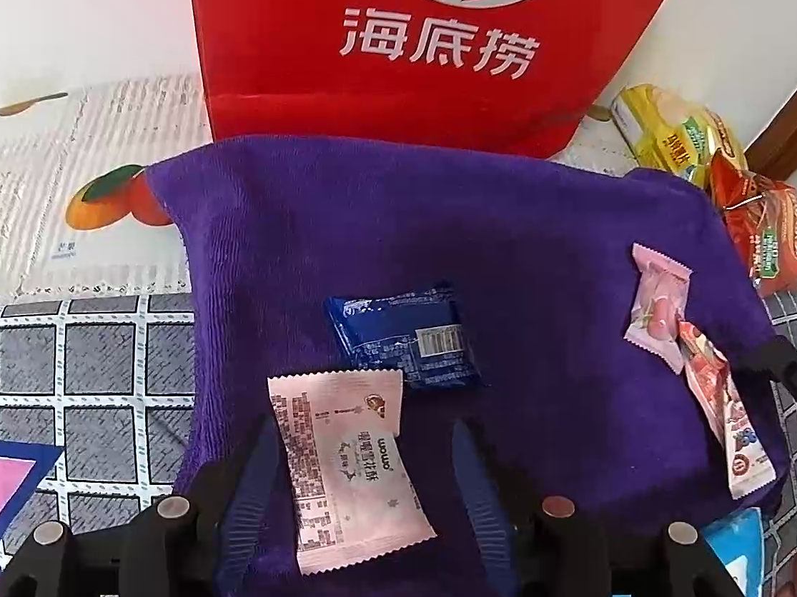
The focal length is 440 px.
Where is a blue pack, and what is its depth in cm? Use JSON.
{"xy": [414, 332], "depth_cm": 18.6}
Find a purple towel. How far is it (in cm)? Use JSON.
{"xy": [286, 223], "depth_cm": 19.8}
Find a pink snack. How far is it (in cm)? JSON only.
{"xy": [664, 283], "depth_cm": 22.5}
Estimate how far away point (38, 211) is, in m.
0.205
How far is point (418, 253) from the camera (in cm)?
21.4
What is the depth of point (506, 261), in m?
0.223
